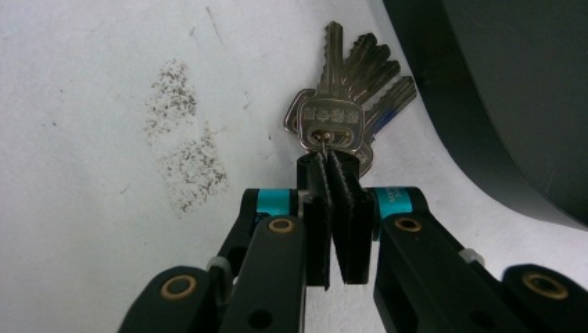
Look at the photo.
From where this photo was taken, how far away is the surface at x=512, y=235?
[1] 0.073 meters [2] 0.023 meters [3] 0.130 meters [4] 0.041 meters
3

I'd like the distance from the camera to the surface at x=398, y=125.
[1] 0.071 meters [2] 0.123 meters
2

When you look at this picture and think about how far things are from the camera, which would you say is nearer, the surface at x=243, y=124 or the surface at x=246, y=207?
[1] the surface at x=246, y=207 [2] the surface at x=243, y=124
1

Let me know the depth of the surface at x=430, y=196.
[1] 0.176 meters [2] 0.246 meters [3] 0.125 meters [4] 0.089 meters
3

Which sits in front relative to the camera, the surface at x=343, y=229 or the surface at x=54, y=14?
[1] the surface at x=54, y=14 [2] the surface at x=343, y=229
2

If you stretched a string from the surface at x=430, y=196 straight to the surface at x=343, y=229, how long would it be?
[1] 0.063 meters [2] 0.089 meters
1

